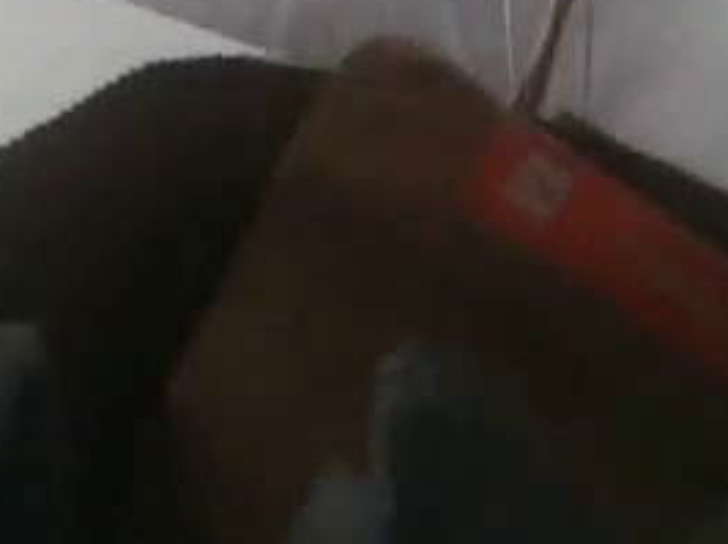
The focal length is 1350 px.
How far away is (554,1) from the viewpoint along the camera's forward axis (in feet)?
2.28

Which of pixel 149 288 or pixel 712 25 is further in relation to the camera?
pixel 712 25

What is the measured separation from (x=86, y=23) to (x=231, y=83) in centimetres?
47.9

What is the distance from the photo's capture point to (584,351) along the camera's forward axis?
0.20 metres

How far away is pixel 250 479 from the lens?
22.2cm

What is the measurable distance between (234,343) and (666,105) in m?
0.51

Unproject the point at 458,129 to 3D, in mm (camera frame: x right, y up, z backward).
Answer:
(14, 21, -197)

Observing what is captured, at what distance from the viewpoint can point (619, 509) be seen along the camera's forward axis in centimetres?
19.9

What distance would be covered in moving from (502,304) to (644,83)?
518 millimetres

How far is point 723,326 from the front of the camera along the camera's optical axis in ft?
0.62

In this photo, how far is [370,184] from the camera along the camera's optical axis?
20.3cm

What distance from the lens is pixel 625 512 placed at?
19.8 centimetres

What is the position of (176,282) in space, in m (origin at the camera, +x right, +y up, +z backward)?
(-0.030, -0.002, -0.220)

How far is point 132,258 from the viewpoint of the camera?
21.5 cm

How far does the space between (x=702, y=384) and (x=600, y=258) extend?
21 millimetres

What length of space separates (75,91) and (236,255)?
0.44 m

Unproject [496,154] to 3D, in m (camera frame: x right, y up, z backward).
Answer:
(0.019, 0.017, -0.196)

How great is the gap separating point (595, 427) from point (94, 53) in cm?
49.7

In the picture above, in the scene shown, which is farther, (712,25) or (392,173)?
(712,25)

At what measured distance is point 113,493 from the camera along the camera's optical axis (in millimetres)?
233
